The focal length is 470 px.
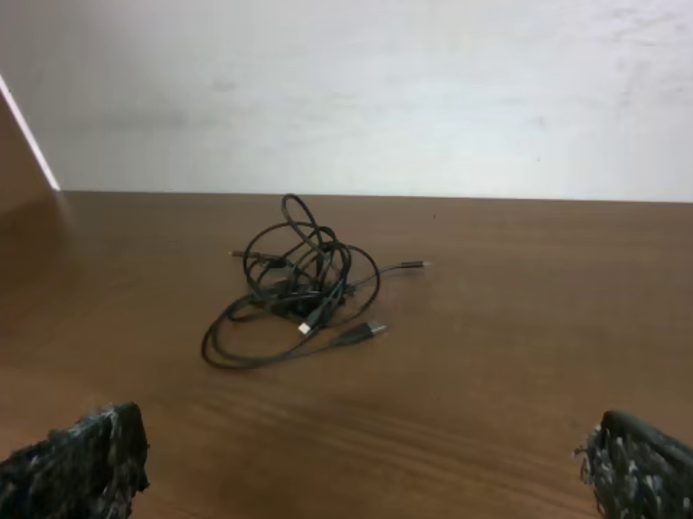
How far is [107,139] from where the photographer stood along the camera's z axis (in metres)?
0.888

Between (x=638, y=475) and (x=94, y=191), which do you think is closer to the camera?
(x=638, y=475)

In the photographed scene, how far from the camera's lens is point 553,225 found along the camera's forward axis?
0.520 m

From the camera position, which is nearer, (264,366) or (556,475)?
(556,475)

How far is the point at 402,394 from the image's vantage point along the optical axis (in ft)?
1.116

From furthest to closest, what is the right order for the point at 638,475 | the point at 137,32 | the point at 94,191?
the point at 94,191, the point at 137,32, the point at 638,475

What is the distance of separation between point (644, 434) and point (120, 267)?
2.124ft

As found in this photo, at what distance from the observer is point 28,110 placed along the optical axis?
0.942 m

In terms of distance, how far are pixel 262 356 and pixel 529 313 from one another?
0.233 m

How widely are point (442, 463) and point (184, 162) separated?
0.710 meters

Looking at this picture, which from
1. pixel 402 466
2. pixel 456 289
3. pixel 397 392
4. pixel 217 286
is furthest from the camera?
pixel 217 286

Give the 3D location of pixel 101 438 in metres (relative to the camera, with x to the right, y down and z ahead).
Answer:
(-0.042, 0.031, 0.082)

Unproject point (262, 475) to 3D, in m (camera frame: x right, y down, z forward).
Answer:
(-0.054, 0.138, 0.303)

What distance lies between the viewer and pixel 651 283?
0.399 m

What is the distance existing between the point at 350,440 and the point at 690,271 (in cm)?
33.8

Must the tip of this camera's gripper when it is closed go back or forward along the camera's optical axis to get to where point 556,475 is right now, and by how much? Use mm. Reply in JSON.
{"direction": "forward", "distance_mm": 168}

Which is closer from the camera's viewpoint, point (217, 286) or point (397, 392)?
point (397, 392)

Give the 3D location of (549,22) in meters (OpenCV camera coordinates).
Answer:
(0.220, -0.258, 0.492)

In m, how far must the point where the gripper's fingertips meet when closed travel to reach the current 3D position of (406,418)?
0.241

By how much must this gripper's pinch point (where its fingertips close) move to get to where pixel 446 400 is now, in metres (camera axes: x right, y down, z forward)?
(0.066, 0.065, 0.233)

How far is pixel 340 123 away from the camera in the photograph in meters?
0.665

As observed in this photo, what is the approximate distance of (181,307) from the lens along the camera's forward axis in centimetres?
50.7

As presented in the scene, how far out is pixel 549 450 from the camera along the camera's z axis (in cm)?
27.7

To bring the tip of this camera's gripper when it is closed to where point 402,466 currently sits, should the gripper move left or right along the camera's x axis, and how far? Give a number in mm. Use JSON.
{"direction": "right", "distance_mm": 29}

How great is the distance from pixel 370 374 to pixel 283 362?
3.06 inches

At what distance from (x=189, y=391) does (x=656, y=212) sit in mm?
517

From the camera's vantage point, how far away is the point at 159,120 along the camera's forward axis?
0.810m
